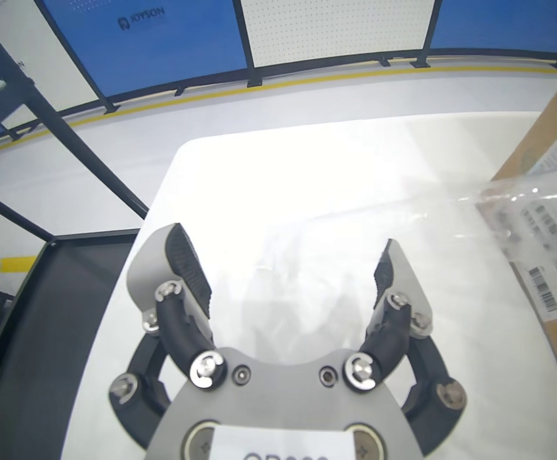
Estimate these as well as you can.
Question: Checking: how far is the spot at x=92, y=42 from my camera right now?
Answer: roughly 1.486 m

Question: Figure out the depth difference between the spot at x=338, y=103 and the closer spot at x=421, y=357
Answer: roughly 1.453 m

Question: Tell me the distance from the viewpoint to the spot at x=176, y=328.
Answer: roughly 0.069 m

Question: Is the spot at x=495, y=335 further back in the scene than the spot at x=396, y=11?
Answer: no

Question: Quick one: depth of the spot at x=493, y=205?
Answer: roughly 0.177 m

